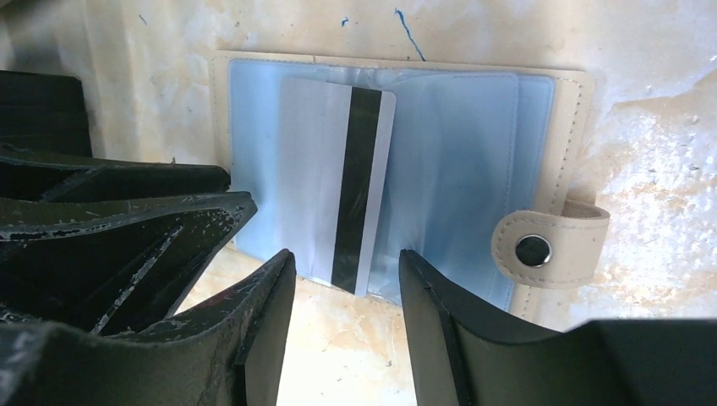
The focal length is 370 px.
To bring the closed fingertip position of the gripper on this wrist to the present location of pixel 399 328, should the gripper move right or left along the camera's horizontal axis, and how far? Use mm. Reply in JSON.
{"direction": "right", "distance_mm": 23}

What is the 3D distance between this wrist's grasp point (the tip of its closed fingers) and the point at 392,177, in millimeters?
37

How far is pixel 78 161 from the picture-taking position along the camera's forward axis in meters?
0.144

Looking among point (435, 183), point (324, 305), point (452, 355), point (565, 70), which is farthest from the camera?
point (324, 305)

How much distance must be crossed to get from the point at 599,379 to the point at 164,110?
0.743ft

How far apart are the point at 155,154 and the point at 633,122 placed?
0.760 ft

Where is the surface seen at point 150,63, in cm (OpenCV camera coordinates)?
(-11.5, -7.8, 20.1)

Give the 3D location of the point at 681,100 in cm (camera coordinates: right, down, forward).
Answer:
(9.6, -3.1, 10.8)

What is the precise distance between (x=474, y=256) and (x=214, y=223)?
11.0 centimetres

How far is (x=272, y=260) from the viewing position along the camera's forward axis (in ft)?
0.426

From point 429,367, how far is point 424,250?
61 millimetres

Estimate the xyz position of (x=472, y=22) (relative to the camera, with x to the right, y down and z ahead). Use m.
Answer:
(0.040, -0.064, 0.127)

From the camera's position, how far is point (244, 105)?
178 mm

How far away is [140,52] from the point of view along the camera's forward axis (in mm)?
202

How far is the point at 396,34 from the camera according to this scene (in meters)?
0.140

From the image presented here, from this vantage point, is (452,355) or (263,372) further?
(263,372)

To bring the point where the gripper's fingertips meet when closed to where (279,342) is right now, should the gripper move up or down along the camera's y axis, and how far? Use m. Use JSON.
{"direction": "down", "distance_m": 0.023}

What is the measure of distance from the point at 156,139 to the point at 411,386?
194 mm

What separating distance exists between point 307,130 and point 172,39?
9.9cm

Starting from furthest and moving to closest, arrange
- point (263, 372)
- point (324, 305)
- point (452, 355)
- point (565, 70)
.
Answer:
point (324, 305), point (565, 70), point (263, 372), point (452, 355)

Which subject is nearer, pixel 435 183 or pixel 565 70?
pixel 565 70

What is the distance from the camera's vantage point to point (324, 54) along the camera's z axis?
0.507 ft

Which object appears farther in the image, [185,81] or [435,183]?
[185,81]

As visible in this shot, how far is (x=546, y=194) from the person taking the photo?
0.129 metres

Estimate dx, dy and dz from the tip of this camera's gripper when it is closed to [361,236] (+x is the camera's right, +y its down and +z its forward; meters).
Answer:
(0.005, -0.007, 0.008)

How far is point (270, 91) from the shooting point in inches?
6.52

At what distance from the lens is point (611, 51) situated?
0.112 meters
